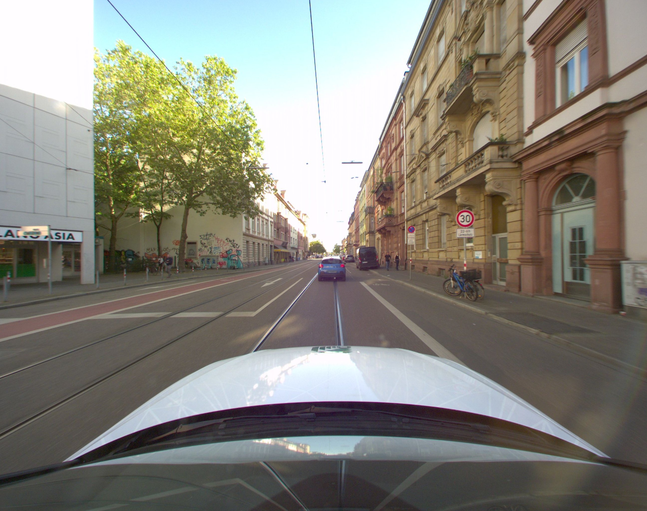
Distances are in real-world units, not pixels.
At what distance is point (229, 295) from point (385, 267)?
70.2 feet

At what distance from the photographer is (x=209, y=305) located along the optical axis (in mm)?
7725

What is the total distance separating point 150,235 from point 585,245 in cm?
3718

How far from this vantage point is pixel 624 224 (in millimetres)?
5688

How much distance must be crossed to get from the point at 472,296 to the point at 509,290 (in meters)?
2.60

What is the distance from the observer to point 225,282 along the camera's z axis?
1524 cm

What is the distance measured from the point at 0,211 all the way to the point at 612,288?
23554 mm

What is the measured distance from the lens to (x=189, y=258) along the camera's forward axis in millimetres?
29925

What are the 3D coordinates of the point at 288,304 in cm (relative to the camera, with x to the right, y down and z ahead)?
(-128, 159, 782)

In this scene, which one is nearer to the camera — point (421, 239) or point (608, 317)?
point (608, 317)

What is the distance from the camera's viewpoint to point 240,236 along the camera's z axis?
29678 millimetres

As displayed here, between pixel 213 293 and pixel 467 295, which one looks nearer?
pixel 467 295

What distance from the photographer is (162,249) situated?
2983 cm

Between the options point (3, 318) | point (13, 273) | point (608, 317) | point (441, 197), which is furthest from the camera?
point (13, 273)

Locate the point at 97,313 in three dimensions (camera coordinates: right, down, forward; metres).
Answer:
(-6.93, 1.75, 7.27)

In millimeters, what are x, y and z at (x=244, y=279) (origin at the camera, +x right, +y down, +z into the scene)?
(-5886, 1765, 17103)

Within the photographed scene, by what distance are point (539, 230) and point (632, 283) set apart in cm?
314

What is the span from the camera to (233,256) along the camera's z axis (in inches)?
1167

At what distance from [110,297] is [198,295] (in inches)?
171

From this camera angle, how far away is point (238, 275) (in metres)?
21.4

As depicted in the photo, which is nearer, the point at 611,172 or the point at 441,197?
the point at 611,172

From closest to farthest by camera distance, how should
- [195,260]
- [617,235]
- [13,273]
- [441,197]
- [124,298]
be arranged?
[617,235] → [124,298] → [441,197] → [13,273] → [195,260]

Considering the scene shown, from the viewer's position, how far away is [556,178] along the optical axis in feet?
24.3
